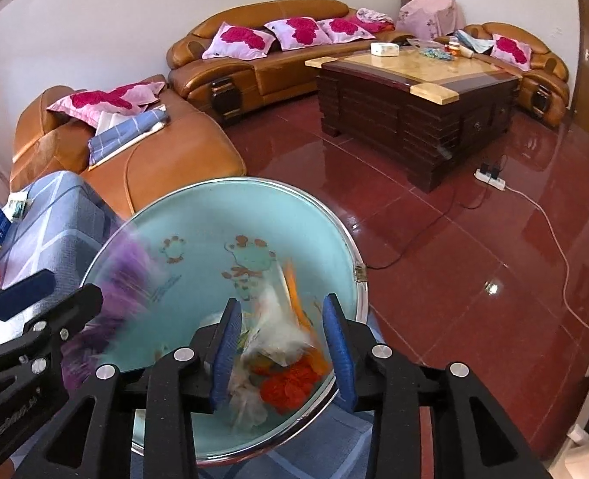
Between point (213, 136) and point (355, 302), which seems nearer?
point (355, 302)

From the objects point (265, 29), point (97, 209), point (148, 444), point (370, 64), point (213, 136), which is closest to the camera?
point (148, 444)

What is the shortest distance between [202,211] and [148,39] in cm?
253.1

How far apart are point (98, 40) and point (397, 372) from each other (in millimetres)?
2769

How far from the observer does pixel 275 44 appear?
5.964 ft

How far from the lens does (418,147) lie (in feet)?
3.127

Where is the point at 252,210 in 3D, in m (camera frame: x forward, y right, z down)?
(0.241, -0.038, -0.026)

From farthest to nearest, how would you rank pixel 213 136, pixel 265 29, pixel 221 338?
pixel 265 29
pixel 213 136
pixel 221 338

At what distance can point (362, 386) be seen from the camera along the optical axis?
0.067 m

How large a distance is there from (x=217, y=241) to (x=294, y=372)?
0.165 metres

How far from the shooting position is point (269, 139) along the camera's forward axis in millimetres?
1511

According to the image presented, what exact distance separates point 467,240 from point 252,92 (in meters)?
1.565

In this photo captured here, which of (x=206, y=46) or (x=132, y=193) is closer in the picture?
(x=132, y=193)

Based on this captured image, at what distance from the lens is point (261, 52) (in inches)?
65.10

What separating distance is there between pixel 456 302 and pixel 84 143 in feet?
5.387

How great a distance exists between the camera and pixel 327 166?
125.7 cm

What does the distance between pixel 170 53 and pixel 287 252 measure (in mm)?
2433

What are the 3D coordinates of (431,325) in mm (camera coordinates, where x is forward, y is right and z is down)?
(698, 413, 255)

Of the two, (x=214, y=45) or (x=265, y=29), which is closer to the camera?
(x=214, y=45)

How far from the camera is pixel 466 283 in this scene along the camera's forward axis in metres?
0.755

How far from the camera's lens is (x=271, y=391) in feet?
0.836

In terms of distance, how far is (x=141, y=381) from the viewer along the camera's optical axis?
0.062 m

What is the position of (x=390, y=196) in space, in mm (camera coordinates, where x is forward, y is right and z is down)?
(1062, 401, -178)
